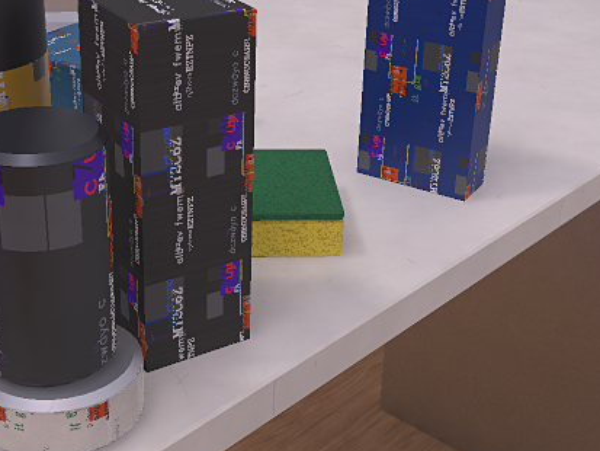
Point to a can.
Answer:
(41,243)

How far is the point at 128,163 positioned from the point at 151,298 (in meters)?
0.076

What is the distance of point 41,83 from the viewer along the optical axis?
1.909 feet

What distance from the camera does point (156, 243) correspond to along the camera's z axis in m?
0.552

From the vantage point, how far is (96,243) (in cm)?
49.0

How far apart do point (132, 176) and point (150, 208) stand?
0.061ft

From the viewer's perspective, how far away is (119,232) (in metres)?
0.570

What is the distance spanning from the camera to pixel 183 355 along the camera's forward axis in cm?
59.4

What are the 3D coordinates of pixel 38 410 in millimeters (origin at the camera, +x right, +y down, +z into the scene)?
(-123, 87, 501)

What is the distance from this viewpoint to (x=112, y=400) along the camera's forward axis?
51.5 centimetres

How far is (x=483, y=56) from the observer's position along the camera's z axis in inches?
29.28

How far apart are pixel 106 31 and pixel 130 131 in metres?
0.051

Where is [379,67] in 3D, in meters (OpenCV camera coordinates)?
(0.060, -0.118, 0.786)

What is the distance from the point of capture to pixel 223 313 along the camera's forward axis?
598 millimetres

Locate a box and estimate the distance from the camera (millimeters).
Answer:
[175,157], 536 millimeters

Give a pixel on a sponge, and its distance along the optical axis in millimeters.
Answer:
(295, 204), 702 millimeters

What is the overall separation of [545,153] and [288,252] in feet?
0.946
